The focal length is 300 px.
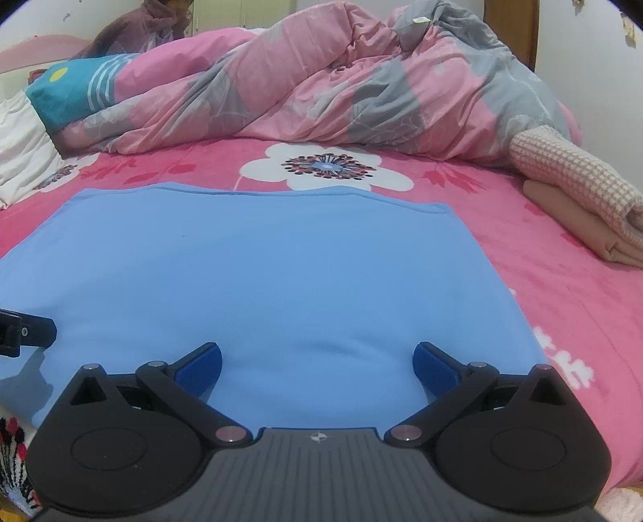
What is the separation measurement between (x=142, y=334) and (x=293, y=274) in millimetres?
99

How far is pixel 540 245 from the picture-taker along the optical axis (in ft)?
0.897

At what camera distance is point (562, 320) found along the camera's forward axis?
0.562 feet

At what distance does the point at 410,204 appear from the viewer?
292 mm

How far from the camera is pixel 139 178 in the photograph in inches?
14.78

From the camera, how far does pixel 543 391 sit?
0.068 m

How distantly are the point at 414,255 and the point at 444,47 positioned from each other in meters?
0.555

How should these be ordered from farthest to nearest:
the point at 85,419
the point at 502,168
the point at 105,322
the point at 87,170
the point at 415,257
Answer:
the point at 502,168, the point at 87,170, the point at 415,257, the point at 105,322, the point at 85,419

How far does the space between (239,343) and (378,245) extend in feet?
0.419

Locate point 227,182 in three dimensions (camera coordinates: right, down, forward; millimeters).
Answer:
(-114, -117, 353)

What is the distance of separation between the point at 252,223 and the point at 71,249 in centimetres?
17.4

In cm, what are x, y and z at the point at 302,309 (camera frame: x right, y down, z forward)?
(-0.9, 1.8, 16.6)

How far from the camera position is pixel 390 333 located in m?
0.155

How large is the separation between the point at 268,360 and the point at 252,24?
2252 millimetres

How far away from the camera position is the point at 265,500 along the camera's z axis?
0.128 ft

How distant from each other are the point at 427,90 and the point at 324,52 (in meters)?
0.231

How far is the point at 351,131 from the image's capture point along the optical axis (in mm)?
473

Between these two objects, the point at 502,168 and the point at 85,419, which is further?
the point at 502,168

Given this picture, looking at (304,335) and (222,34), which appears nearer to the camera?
(304,335)

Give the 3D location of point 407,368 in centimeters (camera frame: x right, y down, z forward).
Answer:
(4.2, 4.4, 13.6)

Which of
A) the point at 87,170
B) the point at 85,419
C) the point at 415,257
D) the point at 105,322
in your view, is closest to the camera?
the point at 85,419

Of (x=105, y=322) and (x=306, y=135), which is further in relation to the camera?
(x=306, y=135)

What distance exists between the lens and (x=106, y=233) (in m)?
0.226
